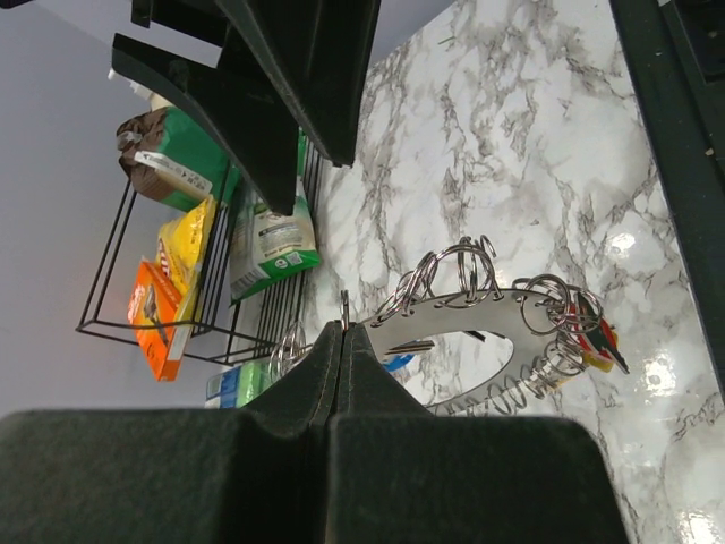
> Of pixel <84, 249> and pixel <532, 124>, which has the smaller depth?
Pixel <532, 124>.
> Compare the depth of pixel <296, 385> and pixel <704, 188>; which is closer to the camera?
Pixel <296, 385>.
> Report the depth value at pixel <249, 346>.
73.8 cm.
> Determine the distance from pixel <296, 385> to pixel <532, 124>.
47.3 cm.
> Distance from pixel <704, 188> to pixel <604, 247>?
8.2 cm.
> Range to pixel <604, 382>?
34.5 cm.
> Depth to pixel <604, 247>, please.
37.9 cm.
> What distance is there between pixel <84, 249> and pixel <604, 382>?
72.6 cm.
